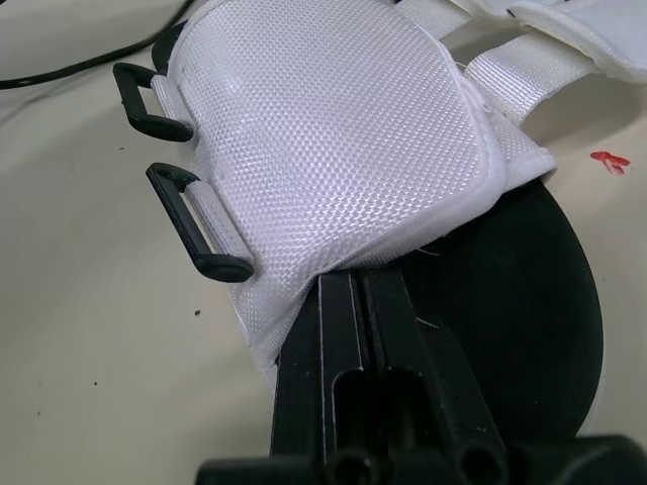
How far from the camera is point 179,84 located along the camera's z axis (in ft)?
0.37

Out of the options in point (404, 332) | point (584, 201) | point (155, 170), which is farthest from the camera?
point (584, 201)

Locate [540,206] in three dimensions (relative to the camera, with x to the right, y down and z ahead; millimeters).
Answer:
(63, -11, 115)

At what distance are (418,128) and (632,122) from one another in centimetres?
11.2

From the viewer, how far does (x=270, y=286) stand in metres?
0.09

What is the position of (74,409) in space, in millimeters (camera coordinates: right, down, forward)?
(-68, 45, 107)

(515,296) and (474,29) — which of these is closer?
(515,296)

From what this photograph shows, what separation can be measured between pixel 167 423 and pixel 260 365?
30 millimetres

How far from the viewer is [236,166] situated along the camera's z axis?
98 mm

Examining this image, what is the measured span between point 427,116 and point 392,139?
0.01 metres

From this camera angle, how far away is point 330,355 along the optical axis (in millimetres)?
62

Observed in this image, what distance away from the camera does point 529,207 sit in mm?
114

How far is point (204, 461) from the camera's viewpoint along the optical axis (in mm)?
96

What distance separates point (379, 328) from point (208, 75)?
8.4cm

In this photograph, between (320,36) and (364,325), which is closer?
(364,325)

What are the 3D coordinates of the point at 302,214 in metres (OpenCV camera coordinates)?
(-0.005, -0.007, 0.087)

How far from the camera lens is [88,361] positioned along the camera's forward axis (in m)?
0.12

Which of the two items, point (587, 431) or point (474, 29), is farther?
point (474, 29)

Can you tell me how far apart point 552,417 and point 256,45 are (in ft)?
0.39

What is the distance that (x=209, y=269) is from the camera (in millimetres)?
76

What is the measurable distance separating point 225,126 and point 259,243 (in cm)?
3.4

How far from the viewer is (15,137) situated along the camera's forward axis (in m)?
0.19

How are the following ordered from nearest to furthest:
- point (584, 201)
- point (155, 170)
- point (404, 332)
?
point (404, 332), point (155, 170), point (584, 201)
